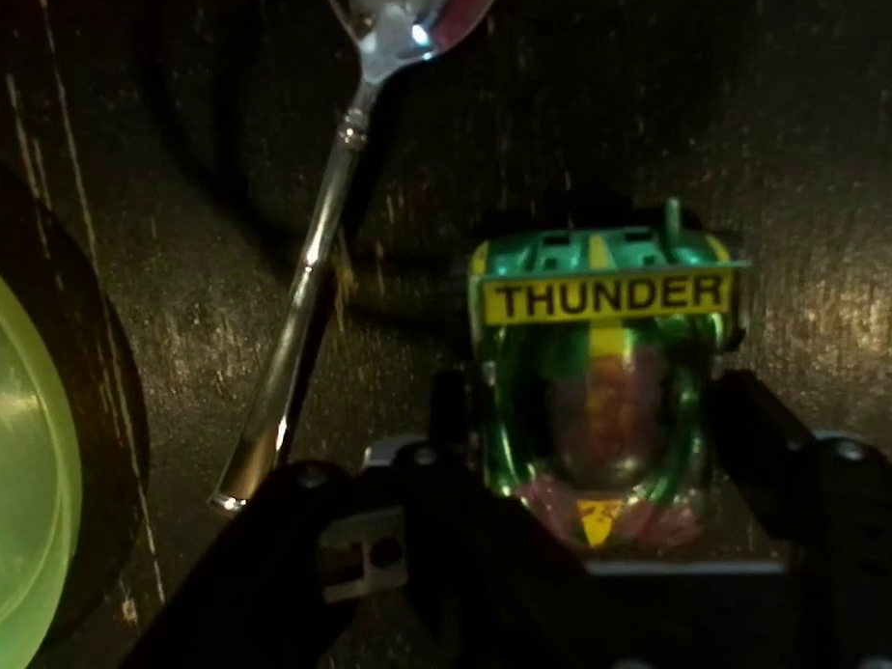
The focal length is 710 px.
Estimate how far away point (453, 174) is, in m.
0.173
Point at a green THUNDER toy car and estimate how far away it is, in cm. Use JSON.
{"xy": [604, 378], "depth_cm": 14.1}
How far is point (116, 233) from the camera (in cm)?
18.4
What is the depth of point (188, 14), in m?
0.169
